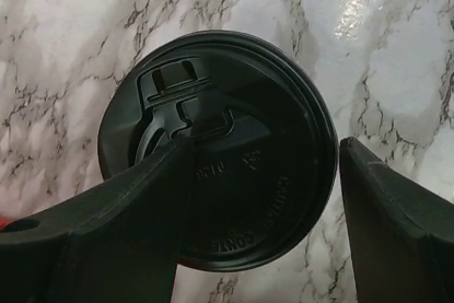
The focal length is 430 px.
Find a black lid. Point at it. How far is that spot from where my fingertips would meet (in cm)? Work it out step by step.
Where the fingertips would meet: at (265, 144), depth ≈ 14.9 cm
Black lid: at (219, 88), depth ≈ 14.7 cm
Ahead = object depth - fingertip depth = 14.7 - 14.9 = -0.2 cm
Right of the fingertips ≈ -1.6 cm
Down from the fingertips ≈ -2.0 cm
Total distance = √(ahead² + right² + down²) = √((-0.2)² + (-1.6)² + (-2.0)²) = 2.6 cm
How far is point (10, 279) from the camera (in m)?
0.051
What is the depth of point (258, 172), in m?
0.149
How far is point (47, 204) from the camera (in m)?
0.290
